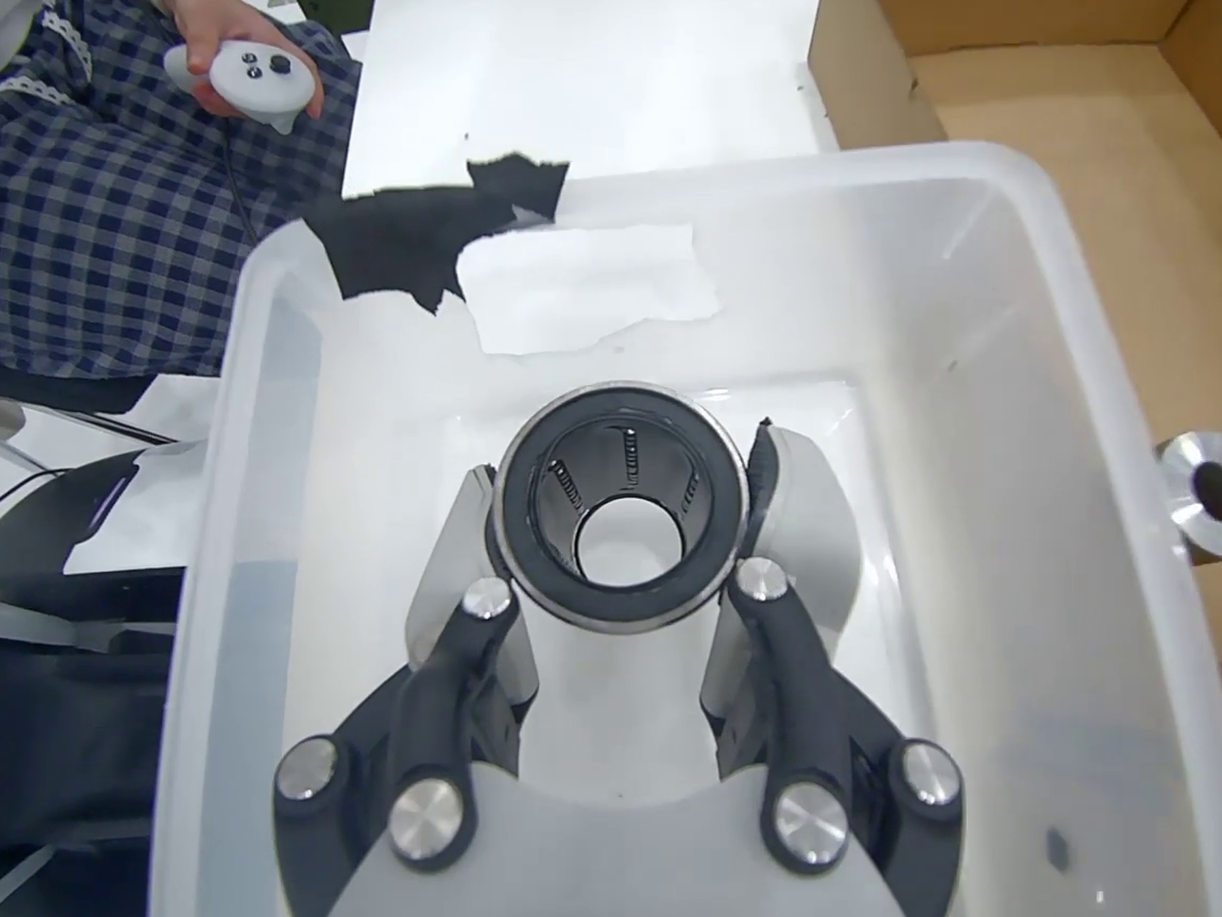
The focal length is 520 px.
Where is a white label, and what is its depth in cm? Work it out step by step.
Position in the image: (592, 289)
Edges: (468, 306), (697, 263)
Apparent span = √((697 − 468)² + (306 − 263)²) = 233 px
Real span ≈ 6.7 cm
Distance from the camera = focal length × real span / apparent span = 520 × 6.7 / 233 = 15.0 cm
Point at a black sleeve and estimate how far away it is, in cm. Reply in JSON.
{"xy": [621, 523], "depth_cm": 19.7}
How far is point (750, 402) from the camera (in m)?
0.207
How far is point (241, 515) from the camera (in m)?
0.113
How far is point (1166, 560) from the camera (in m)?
0.088
